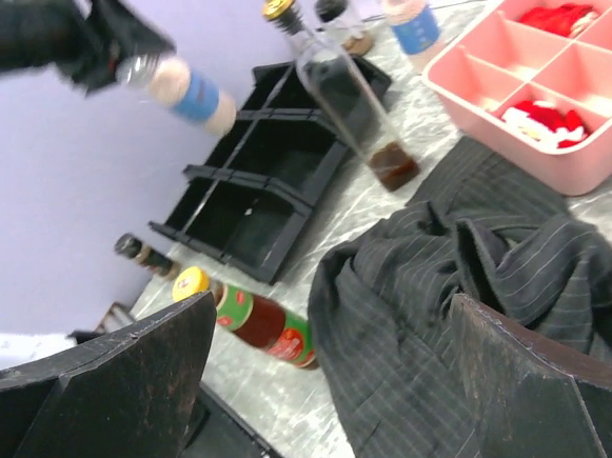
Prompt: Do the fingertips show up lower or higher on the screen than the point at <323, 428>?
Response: Higher.

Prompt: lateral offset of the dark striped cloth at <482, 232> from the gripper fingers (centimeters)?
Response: 10.3 right

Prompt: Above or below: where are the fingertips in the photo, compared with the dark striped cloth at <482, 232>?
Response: Below.

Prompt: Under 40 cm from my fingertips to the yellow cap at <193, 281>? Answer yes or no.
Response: Yes.

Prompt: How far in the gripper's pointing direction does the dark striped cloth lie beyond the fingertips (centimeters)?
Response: 12.1

